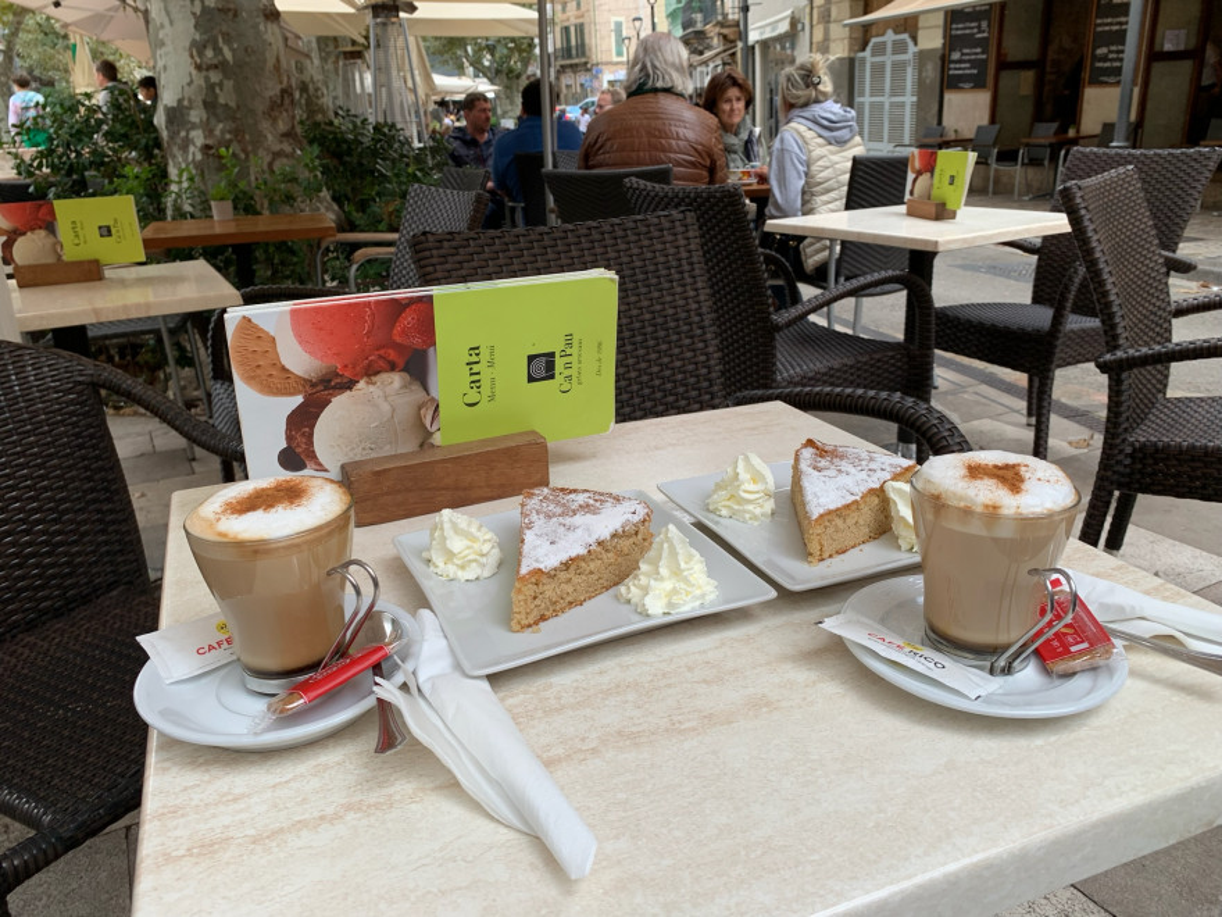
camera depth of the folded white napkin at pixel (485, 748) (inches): 20.6
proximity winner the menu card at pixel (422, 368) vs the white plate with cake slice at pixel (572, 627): white plate with cake slice
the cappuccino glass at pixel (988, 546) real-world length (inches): 3.7
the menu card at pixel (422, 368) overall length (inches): 8.9
